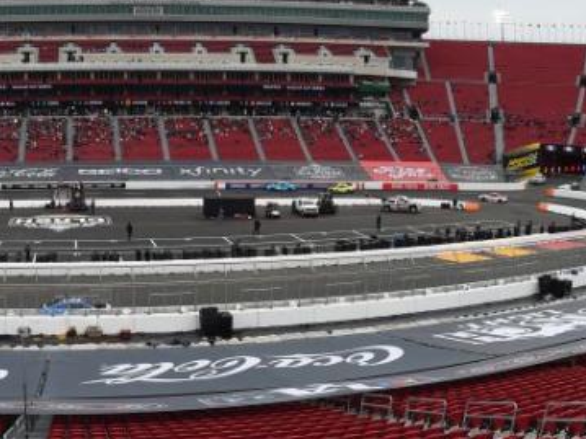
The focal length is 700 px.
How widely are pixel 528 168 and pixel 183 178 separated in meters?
30.0

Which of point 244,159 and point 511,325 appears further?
point 244,159

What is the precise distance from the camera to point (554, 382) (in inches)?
695

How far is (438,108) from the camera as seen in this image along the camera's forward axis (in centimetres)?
7945

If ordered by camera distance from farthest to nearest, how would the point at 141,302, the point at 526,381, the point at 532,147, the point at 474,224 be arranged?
the point at 532,147, the point at 474,224, the point at 141,302, the point at 526,381

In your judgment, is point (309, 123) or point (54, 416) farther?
point (309, 123)

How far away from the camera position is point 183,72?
72836mm

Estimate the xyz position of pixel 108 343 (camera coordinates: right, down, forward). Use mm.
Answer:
(-5508, 3724, 20491)

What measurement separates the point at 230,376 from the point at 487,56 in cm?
7647

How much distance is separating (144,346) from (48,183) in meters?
38.0

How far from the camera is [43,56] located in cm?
7071

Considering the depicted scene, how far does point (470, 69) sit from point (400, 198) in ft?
125

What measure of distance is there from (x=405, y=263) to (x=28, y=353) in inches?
672

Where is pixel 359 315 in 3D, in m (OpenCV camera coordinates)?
(1.92, 3.07, 24.10)

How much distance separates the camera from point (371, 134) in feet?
237

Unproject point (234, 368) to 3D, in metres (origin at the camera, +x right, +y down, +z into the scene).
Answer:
(-1.56, 3.70, 17.94)

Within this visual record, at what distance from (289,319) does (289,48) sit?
197 feet

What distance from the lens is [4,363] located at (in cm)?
1714

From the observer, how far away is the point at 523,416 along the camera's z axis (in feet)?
45.7

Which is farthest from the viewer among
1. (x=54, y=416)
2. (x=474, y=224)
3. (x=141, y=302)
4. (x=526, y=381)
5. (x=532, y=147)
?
(x=532, y=147)

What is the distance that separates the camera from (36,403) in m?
14.4

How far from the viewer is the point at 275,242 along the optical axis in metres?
37.6

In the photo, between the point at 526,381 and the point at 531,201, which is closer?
the point at 526,381
